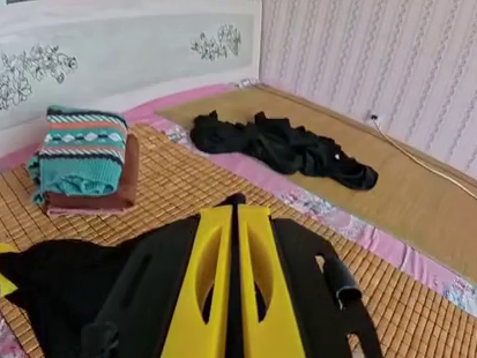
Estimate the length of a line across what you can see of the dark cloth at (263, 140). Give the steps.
True size ~ 74.5 cm
Edges: (194, 121), (376, 171)
Size in pixels = sqrt((376 - 194)**2 + (171 - 121)**2) = 189 px
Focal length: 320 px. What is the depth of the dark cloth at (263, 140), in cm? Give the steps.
Distance = focal length * true size / size in pixels = 320 * 74.5 / 189 = 126.1 cm
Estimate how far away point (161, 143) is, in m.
1.204
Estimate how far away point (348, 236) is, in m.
0.947
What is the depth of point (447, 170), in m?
1.423
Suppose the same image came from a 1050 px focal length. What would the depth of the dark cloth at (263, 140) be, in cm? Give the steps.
Distance = focal length * true size / size in pixels = 1050 * 74.5 / 189 = 413.9 cm
